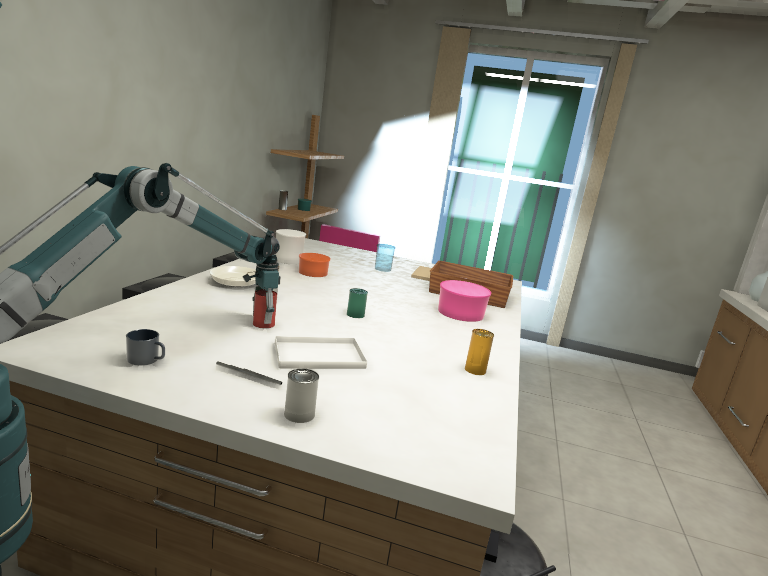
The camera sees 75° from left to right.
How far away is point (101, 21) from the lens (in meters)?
2.349

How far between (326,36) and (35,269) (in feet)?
13.904

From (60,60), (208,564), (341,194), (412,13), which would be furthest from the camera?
(341,194)

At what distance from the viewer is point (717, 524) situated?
2.669 meters

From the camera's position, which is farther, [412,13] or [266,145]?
[412,13]

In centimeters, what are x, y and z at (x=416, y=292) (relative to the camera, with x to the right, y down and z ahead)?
(18.6, 2.6, 289.0)

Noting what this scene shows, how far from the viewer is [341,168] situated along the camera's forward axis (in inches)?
199.36

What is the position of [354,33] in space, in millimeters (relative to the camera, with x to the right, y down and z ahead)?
(-276, -2381, 4715)

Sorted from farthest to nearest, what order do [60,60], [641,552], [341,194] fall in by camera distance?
[341,194] > [641,552] > [60,60]

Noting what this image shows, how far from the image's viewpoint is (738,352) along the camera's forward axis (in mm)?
3670

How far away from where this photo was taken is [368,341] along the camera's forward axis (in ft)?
6.921

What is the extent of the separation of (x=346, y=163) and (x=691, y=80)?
10.043 ft

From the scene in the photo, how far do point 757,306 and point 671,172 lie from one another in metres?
1.308

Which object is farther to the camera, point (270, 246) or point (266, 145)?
point (266, 145)

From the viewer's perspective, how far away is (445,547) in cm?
135.3

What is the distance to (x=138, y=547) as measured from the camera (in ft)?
5.484

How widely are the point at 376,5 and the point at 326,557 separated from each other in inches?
181.14

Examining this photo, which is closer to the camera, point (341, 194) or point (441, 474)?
point (441, 474)

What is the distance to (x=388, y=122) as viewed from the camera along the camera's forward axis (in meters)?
4.831

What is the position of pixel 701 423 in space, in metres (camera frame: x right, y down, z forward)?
(2.370, 1.012, 3.762)

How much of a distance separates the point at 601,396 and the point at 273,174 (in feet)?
10.599

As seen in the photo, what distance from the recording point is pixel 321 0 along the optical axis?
4.476 meters

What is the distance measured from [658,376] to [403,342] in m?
3.411
